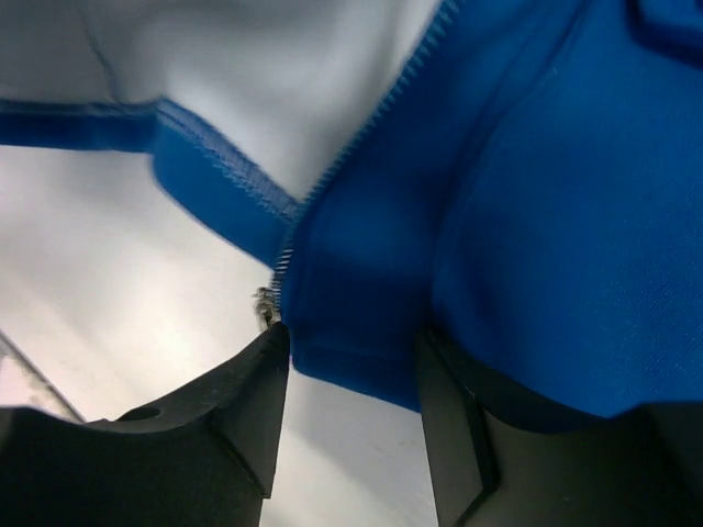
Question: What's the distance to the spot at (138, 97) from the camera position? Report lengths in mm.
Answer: The depth is 189 millimetres.

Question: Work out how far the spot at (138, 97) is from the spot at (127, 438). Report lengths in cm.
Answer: Around 18.7 centimetres, point to point.

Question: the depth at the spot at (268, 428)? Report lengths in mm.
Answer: 110 millimetres, roughly.

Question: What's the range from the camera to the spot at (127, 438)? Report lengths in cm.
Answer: The camera is 4.4 centimetres from the spot at (127, 438).

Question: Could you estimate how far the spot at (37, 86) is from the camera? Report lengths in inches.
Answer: 8.5 inches or so.

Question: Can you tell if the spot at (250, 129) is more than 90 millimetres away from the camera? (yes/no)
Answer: Yes.

